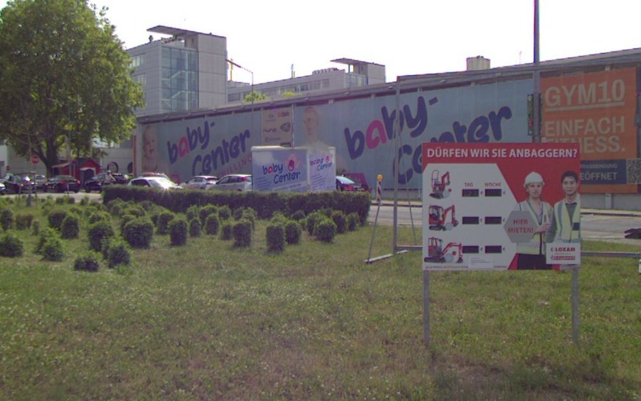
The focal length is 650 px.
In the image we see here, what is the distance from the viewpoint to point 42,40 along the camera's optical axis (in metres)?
64.1

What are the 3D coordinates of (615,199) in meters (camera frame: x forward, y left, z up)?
(33.81, -14.57, 0.10)

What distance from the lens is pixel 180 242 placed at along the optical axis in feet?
39.6

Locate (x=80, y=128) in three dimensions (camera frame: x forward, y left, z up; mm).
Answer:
(66114, 25346, 7249)

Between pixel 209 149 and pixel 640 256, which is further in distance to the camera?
pixel 209 149

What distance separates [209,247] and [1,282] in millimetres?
5154

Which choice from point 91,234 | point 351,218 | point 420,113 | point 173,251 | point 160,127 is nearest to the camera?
point 91,234

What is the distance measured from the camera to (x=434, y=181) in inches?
212

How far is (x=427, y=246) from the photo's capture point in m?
5.41

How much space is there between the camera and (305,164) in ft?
76.8

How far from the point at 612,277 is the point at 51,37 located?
2560 inches

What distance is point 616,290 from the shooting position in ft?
25.5

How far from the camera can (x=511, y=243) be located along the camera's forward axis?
5466 millimetres

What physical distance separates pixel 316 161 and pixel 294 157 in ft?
2.87

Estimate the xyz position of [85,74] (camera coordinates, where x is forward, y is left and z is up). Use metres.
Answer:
(64.27, 24.16, 12.50)

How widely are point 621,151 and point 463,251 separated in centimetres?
3136

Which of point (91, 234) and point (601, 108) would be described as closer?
point (91, 234)

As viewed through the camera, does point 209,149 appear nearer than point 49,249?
No

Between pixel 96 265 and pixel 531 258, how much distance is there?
17.5 ft

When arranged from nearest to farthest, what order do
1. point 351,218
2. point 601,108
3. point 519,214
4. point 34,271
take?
point 519,214 < point 34,271 < point 351,218 < point 601,108

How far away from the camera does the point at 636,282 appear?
837cm

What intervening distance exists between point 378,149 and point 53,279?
37495 mm

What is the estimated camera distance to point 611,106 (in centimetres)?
3378
